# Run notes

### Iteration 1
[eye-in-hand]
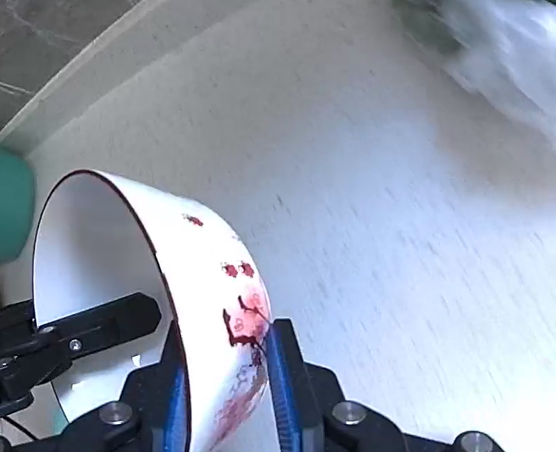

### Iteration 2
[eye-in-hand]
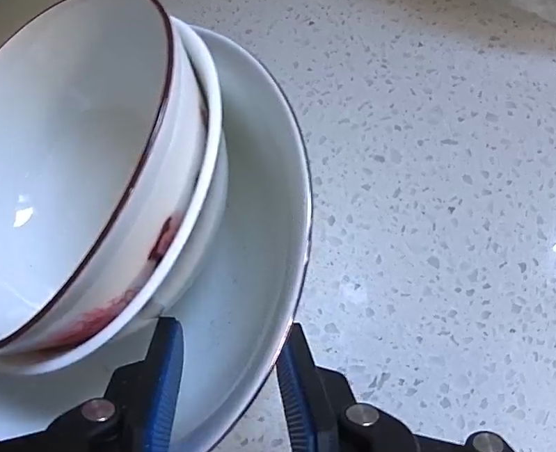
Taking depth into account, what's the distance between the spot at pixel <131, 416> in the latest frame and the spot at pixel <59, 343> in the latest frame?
2.8 centimetres

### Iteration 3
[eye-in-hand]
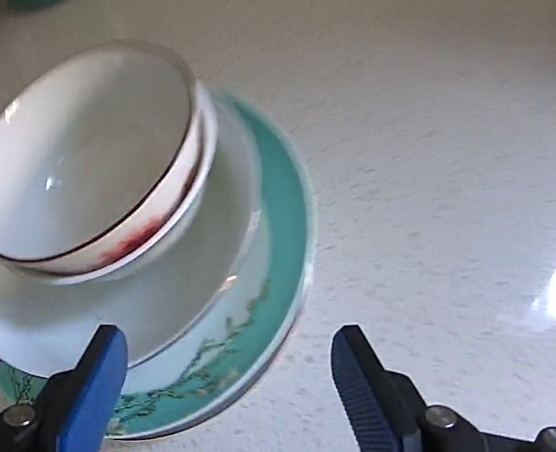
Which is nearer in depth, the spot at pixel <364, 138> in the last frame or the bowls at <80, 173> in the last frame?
the bowls at <80, 173> in the last frame
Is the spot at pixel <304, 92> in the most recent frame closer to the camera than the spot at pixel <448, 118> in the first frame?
no
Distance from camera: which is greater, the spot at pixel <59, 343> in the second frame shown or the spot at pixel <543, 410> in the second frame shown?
the spot at pixel <543, 410> in the second frame shown
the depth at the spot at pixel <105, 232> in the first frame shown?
14.5 centimetres
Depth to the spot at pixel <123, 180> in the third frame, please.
17.1 centimetres
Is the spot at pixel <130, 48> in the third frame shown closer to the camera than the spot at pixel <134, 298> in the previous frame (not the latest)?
no
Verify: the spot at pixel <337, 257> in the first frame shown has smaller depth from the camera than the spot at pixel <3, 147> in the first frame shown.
yes
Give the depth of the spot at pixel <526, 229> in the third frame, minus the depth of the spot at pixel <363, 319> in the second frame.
7.6 centimetres
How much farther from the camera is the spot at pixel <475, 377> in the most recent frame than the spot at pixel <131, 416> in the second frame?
11.3 centimetres
